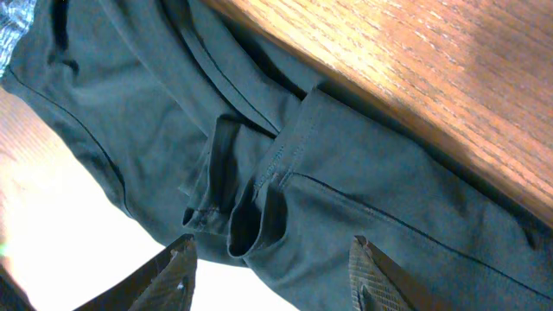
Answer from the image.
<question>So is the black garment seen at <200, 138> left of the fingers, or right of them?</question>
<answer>left</answer>
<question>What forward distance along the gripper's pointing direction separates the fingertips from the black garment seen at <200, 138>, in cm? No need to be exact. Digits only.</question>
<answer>14</answer>
